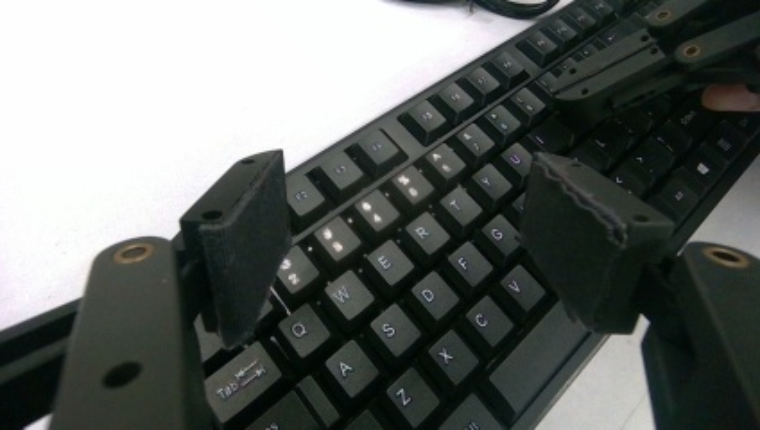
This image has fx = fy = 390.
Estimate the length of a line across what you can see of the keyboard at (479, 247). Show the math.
True span ≈ 12.7 cm
Edges: (348, 138), (598, 347)
Apparent span = √((598 - 348)² + (347 - 138)²) = 326 px
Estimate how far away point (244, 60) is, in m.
0.202
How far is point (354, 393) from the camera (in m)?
0.121
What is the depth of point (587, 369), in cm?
15.3
